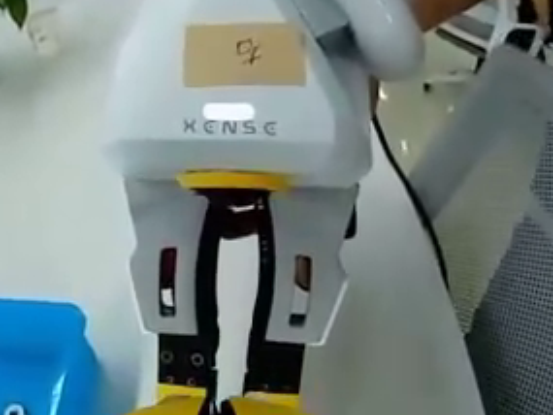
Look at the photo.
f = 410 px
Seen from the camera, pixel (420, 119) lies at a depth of 199.5 cm.
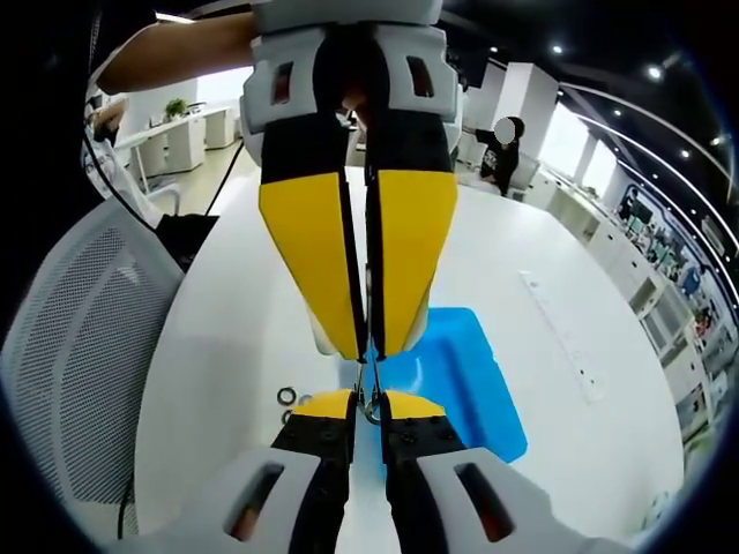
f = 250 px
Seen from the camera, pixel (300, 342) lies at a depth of 24.5 cm.
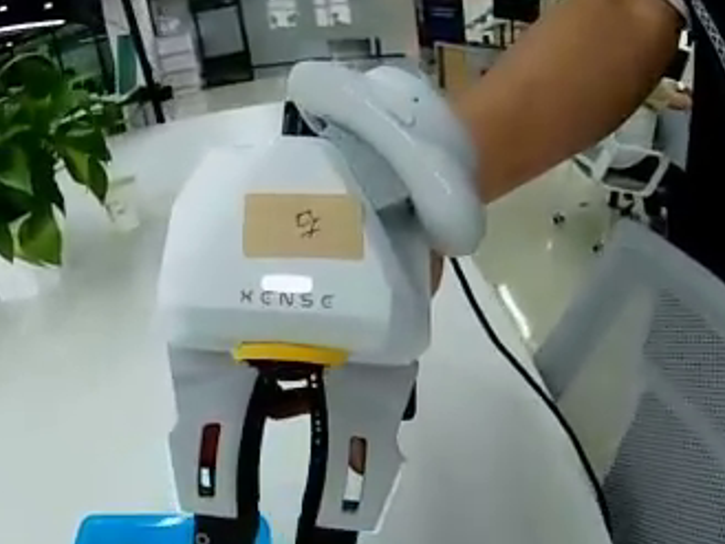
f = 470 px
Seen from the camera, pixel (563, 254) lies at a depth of 218.0 cm.
